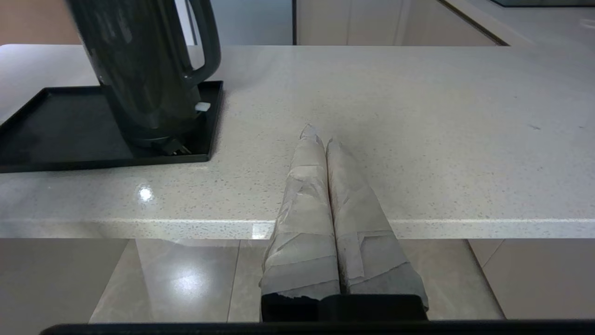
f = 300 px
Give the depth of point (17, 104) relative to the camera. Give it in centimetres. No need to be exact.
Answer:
52 cm
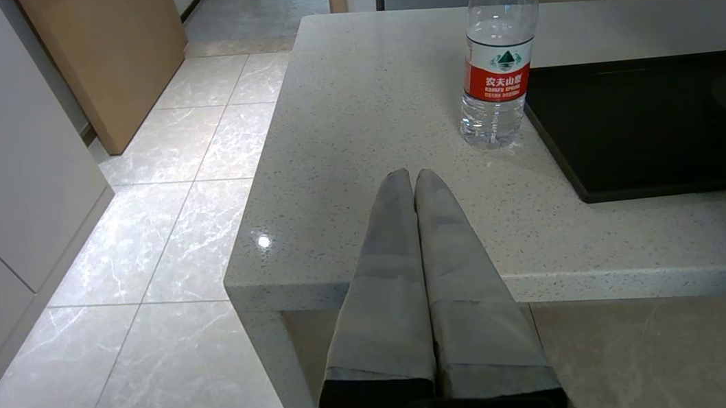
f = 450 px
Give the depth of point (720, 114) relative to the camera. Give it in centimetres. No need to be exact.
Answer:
50 cm
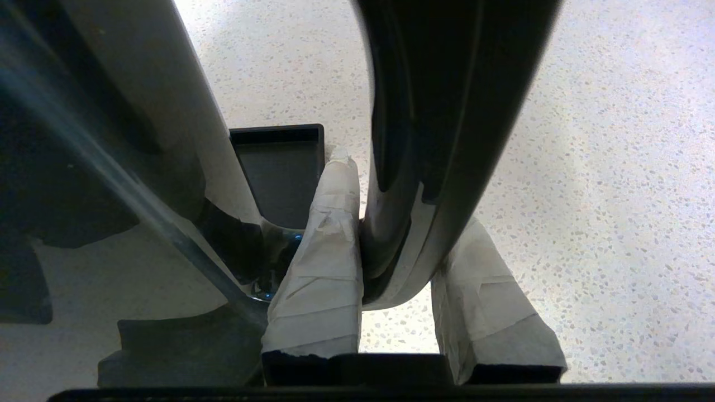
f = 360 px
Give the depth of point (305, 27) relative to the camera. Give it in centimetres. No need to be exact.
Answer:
42 cm
